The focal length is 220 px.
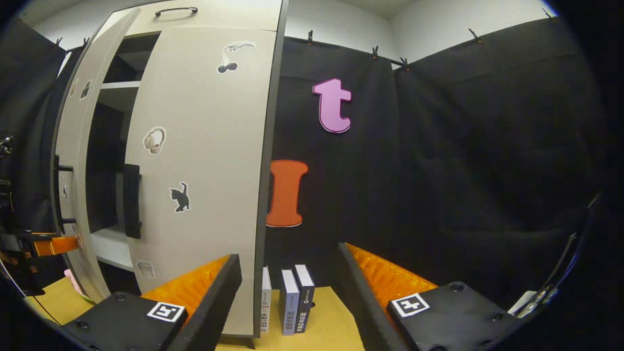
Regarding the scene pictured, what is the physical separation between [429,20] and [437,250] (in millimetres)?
1880

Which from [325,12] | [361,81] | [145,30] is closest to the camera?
[145,30]

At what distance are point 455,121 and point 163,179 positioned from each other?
99.1cm

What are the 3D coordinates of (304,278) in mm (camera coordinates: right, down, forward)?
(-12, 323, 539)

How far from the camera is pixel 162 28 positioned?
281mm

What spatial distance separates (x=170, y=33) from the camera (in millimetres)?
289

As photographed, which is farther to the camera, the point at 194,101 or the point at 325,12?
the point at 325,12

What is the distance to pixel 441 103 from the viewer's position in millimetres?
792

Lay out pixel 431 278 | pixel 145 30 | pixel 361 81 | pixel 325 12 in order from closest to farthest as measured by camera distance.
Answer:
pixel 145 30, pixel 431 278, pixel 361 81, pixel 325 12

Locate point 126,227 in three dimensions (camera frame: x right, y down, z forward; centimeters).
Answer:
(-29.7, 10.7, 25.0)

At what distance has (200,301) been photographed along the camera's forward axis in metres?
0.08

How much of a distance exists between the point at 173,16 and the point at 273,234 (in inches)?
33.62

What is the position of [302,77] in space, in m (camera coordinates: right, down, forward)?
(-0.033, -0.482, 0.862)

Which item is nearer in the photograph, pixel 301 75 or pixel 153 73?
pixel 153 73

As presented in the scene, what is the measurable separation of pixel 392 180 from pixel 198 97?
863 mm

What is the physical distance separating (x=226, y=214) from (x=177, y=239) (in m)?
0.11

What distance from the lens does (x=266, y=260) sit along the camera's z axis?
791mm

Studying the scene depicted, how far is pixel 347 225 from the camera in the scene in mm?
886

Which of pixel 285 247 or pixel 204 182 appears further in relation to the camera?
pixel 285 247

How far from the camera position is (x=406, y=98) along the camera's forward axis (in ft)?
3.12

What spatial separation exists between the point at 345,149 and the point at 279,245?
0.51 meters

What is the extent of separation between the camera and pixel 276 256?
2.638ft

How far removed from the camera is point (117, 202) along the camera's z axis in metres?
0.51
